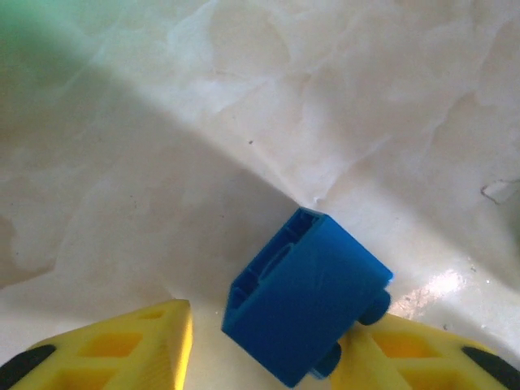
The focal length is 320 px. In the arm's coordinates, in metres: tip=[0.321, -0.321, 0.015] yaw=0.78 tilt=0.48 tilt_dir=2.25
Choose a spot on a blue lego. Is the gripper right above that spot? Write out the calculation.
Blue lego: at (313, 282)
Spot straight below the gripper: (257, 314)
Gap right in the image ≈ 0.011 m
Gap up in the image ≈ 0.015 m
Image right, in the arm's axes = (cos(yaw), sin(yaw)) = (cos(0.78), sin(0.78)) = (0.711, 0.703)
Image up, in the arm's axes = (-sin(yaw), cos(yaw)) = (-0.703, 0.711)
Move = gap right * image right + gap up * image up = 0.011 * (0.711, 0.703) + 0.015 * (-0.703, 0.711) = (-0.003, 0.018) m
New position = tip + move = (0.321, -0.321) + (-0.003, 0.018) = (0.318, -0.303) m
Distance to move = sqrt((-0.003)^2 + 0.018^2) = 0.018 m
Lined up (within 0.02 m)? 0.018 < 0.02, so yes
